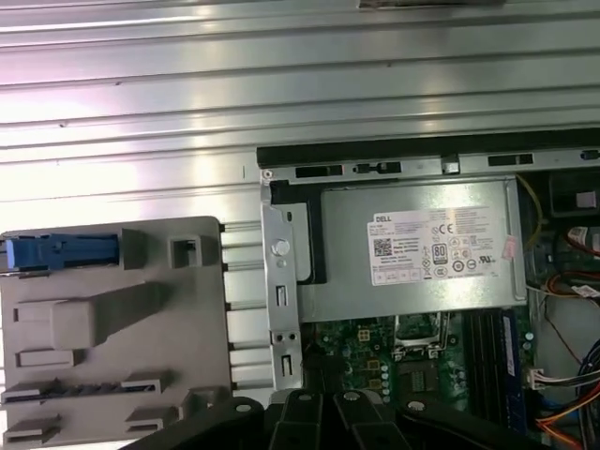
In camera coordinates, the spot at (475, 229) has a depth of 0.222 m.
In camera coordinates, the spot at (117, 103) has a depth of 0.378 m.
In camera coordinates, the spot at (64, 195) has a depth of 0.373 m.
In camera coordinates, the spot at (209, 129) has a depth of 0.379 m.
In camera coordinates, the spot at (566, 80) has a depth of 0.389 m.
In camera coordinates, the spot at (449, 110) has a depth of 0.385 m.
